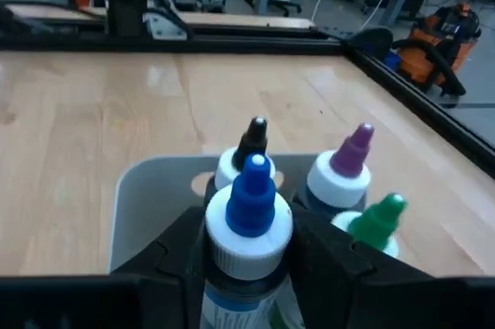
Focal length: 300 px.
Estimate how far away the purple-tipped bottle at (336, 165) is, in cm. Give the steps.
Real size: about 2.6 cm
Opposite edges: (317, 155), (368, 183)
Apparent size = sqrt((368 - 317)^2 + (183 - 155)^2) = 58 px
Distance from the camera = focal length * real size / apparent size = 300 * 2.6 / 58 = 13.4 cm
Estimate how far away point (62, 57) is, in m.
0.395
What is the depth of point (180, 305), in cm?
5.8
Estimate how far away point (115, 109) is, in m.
0.327
